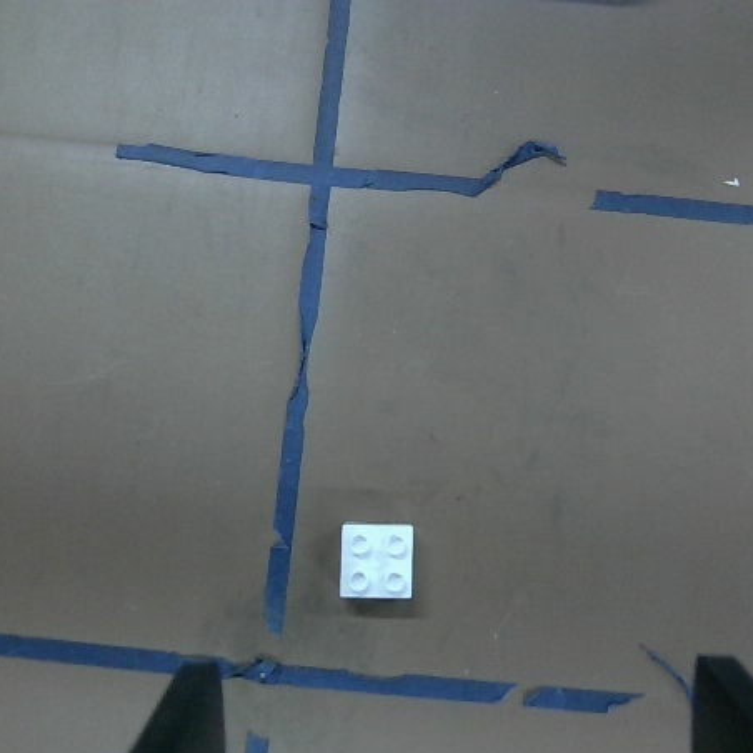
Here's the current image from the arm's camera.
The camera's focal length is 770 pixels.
How wide is the tiny white square plastic brick at pixel (377, 550) from the gripper's point of view? (in centimeters) Digits only. -> 3
